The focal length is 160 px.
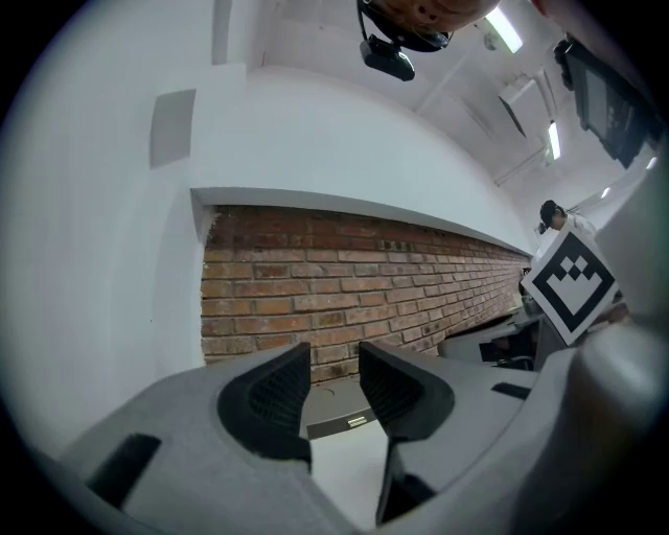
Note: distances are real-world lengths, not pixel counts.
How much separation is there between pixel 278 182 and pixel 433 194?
76.9 centimetres

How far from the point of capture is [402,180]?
655 mm

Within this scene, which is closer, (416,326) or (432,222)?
(416,326)

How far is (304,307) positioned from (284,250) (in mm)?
212

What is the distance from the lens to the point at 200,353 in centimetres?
35.0

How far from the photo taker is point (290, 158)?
0.47m

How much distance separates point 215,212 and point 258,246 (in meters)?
0.22

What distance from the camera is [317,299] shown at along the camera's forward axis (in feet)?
1.74

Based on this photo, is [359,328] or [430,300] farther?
[430,300]

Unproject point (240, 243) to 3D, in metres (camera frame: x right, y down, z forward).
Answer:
(-0.324, -0.077, 0.496)

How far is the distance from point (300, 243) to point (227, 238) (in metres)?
0.26

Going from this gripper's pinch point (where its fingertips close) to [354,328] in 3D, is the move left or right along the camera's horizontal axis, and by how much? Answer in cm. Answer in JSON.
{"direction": "right", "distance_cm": 6.4}

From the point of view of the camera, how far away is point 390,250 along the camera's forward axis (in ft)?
2.31

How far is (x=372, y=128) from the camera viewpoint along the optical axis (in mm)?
737

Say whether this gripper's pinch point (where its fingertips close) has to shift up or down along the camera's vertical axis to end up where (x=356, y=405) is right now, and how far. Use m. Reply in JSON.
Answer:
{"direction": "down", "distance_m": 0.295}

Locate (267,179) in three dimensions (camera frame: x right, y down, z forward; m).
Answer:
(-0.207, -0.268, 0.426)

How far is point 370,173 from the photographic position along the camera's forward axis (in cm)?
58.5

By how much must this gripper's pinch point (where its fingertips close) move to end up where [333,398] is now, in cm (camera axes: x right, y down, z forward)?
(-1.0, 30.9, 24.6)

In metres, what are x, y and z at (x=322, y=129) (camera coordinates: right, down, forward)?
(-0.055, -0.622, 0.578)

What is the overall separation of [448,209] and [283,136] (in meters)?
0.90

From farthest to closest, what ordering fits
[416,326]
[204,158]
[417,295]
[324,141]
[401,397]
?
1. [417,295]
2. [416,326]
3. [324,141]
4. [204,158]
5. [401,397]

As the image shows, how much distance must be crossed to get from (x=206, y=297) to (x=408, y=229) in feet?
3.06

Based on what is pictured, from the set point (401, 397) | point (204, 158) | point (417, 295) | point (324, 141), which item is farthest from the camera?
point (417, 295)

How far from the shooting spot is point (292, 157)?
477 mm

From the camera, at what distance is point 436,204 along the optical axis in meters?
0.71

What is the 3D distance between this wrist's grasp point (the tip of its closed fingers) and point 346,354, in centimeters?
47.0

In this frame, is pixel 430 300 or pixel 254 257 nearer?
pixel 254 257
